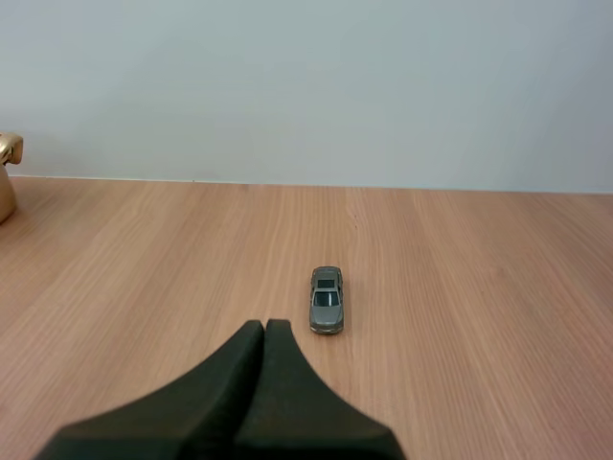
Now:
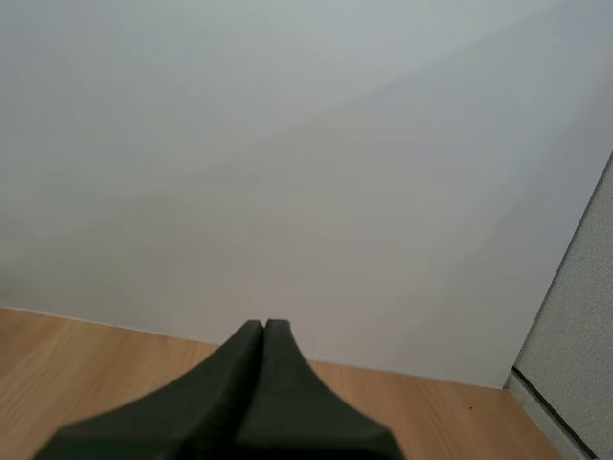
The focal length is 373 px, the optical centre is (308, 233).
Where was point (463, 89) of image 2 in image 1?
out of view
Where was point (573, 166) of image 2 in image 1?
out of view
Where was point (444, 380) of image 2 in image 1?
[579, 194]
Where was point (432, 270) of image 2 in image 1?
[567, 40]
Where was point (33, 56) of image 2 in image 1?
out of view
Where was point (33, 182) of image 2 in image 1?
[64, 24]
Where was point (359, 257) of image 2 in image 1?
[461, 41]
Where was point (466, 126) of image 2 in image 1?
out of view
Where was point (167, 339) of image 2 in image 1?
[248, 187]
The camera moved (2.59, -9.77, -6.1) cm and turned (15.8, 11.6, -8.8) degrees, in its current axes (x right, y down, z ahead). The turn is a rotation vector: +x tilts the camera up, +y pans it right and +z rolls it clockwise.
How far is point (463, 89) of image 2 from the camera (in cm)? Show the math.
Same point in image 1: out of view, so can't triangulate
Depth by eye ≈ 44.8 cm
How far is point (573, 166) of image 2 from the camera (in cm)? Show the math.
Same point in image 1: out of view, so can't triangulate
Depth by eye ≈ 48.9 cm
